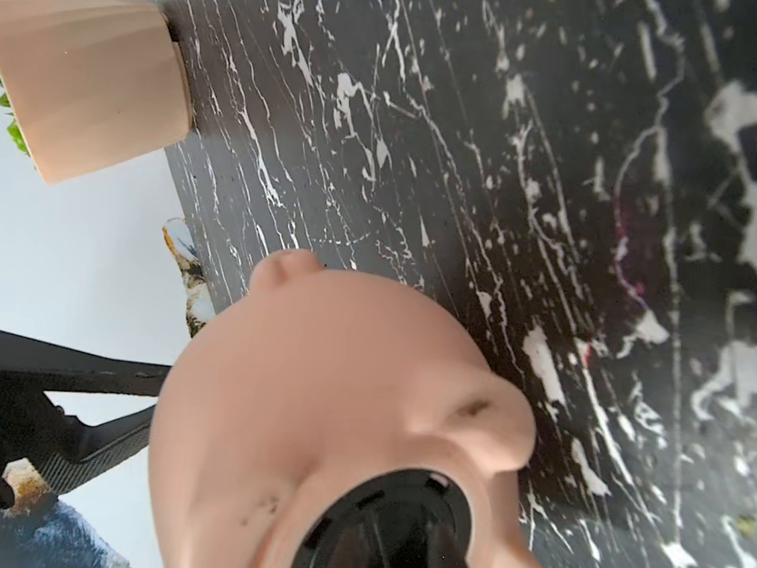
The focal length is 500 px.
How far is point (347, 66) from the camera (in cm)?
18.4
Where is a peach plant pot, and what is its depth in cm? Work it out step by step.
Location: (85, 50)
Edges: (6, 90), (169, 36)
Size in the image = √((169 − 6)² + (90 − 36)²) = 172 px
Physical size ≈ 12.0 cm
Depth = focal length × physical size / size in the image = 500 × 12.0 / 172 = 34.9 cm
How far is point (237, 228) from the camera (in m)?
0.41
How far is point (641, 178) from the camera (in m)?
0.10
